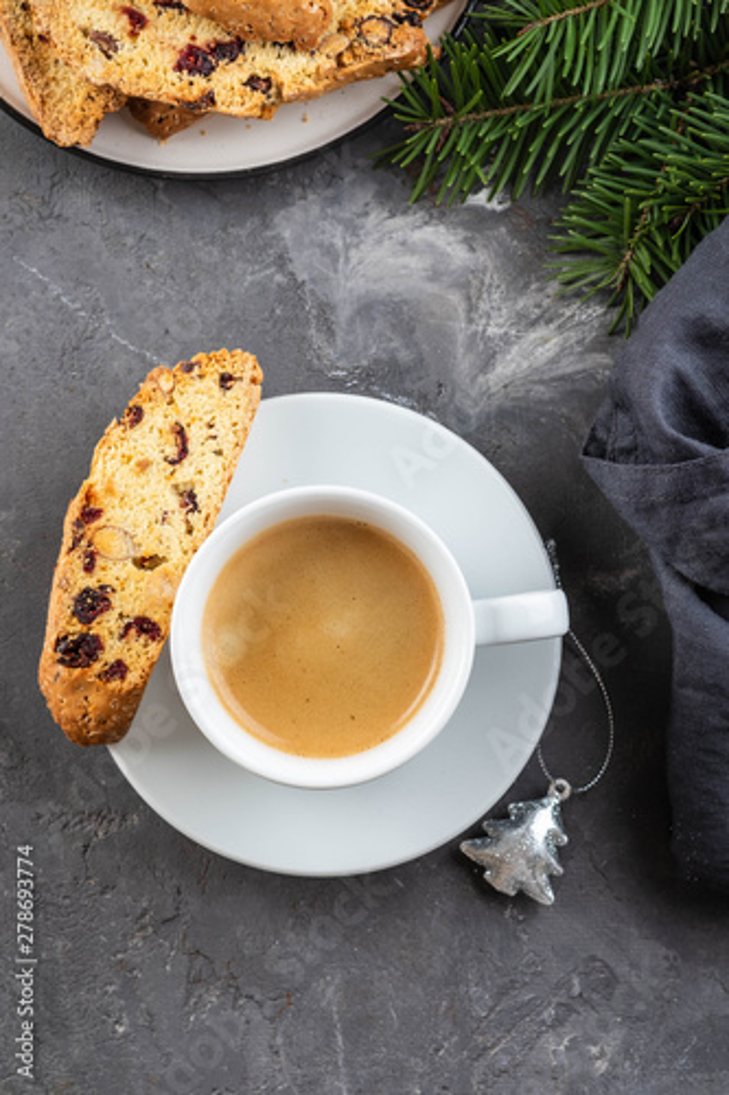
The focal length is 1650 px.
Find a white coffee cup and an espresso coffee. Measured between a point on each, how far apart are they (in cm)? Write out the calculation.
White coffee cup: pixel (456, 636), depth ≈ 43.1 cm
Espresso coffee: pixel (322, 636), depth ≈ 44.1 cm
Gap across the image ≈ 3.5 cm
Depth gap = 44.1 − 43.1 = 1.0 cm
Distance = √(gap across the image² + depth gap²) = √(3.5² + 1.0²) = 3.6 cm
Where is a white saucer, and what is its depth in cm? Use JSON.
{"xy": [469, 732], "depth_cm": 44.7}
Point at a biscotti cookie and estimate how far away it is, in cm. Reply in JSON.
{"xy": [141, 535], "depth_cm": 44.1}
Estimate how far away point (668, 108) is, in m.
0.450
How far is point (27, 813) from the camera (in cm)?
47.8
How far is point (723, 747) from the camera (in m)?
0.448
